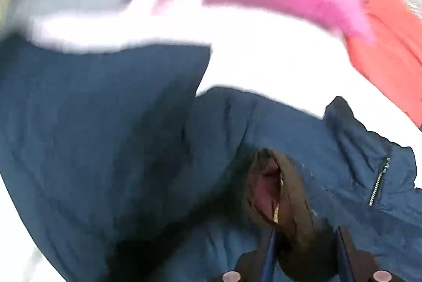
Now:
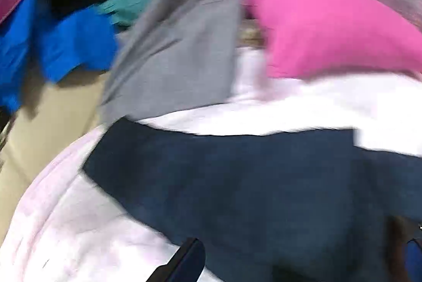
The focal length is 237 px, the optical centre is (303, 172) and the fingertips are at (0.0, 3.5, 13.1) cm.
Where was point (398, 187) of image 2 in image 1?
[261, 135]
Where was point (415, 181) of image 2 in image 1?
[286, 133]
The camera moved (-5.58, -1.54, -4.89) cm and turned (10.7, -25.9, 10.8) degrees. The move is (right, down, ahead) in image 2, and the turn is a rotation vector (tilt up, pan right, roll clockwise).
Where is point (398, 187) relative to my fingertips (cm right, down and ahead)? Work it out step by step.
Match in image 1: (261, 135)
Lens distortion: too large to triangulate
Estimated depth ≈ 28.0 cm
Right of the camera ≈ 11.9 cm
Down from the camera ≈ 2.0 cm
Offset = (right, down, depth) - fingertips = (11.9, 2.0, 28.0) - (0.0, 3.5, 13.1) = (11.9, -1.5, 14.9) cm
Is that point where the fingertips would close? no
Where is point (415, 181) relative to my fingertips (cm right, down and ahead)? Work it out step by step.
Match in image 1: (286, 133)
Lens distortion: too large to triangulate
Estimated depth ≈ 29.0 cm
Right of the camera ≈ 14.9 cm
Down from the camera ≈ 1.2 cm
Offset = (right, down, depth) - fingertips = (14.9, 1.2, 29.0) - (0.0, 3.5, 13.1) = (14.9, -2.3, 15.9) cm
Is that point where the fingertips would close? no
